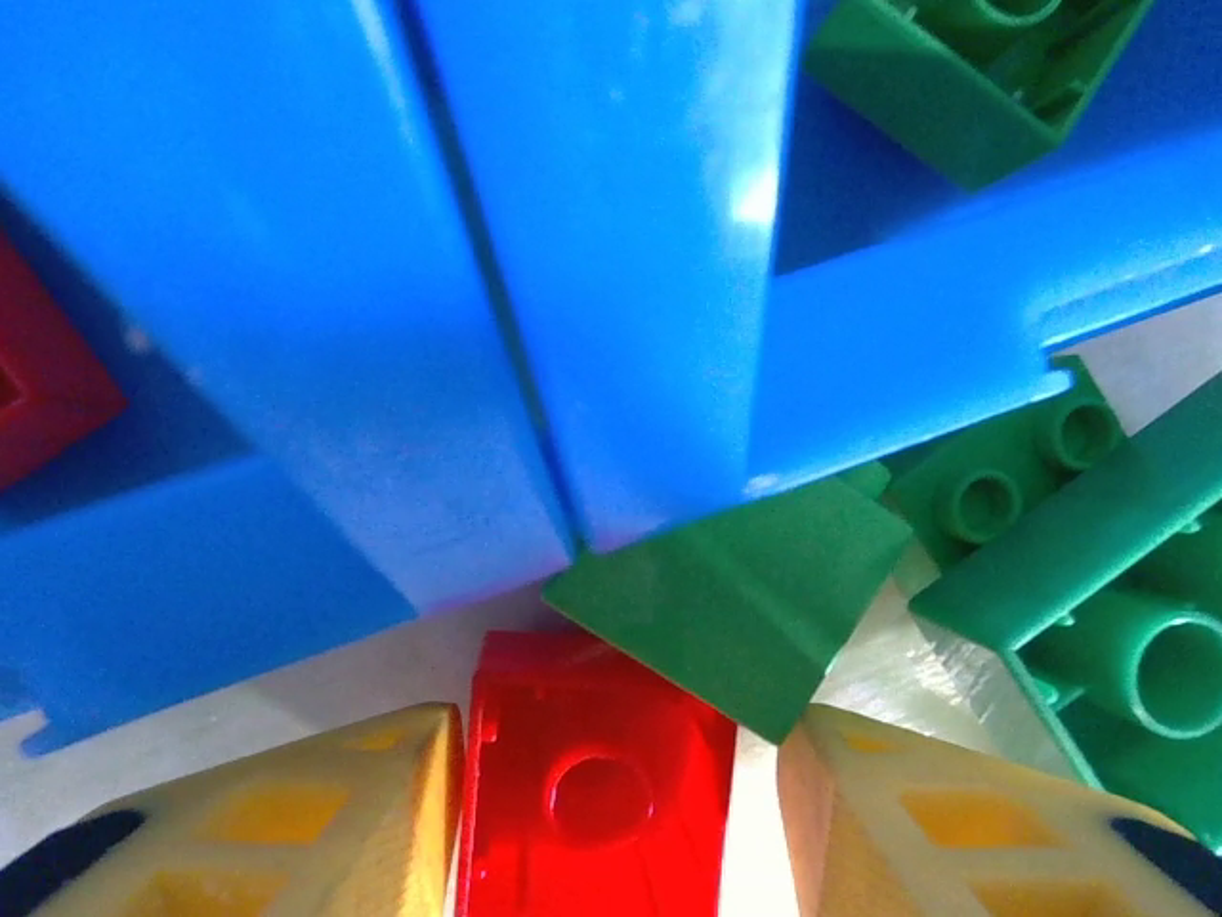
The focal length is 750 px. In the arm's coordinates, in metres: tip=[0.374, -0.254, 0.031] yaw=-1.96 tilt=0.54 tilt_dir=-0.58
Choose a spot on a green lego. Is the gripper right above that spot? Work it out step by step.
Green lego: pixel (736, 602)
Going straight down, the gripper lands at: (619, 692)
Offset right in the image: about 0.010 m
Offset up in the image: about 0.014 m
Image right, in the arm's axes = (cos(yaw), sin(yaw)) = (cos(-1.96), sin(-1.96)) = (-0.379, -0.925)
Image up, in the arm's axes = (-sin(yaw), cos(yaw)) = (0.925, -0.379)
Move = offset right * image right + offset up * image up = 0.010 * (-0.379, -0.925) + 0.014 * (0.925, -0.379) = (0.009, -0.015) m
Target = tip + move = (0.374, -0.254) + (0.009, -0.015) = (0.383, -0.269) m
Distance to move = sqrt(0.009^2 + (-0.015)^2) = 0.017 m
Lined up (within 0.02 m)? 0.017 < 0.02, so yes
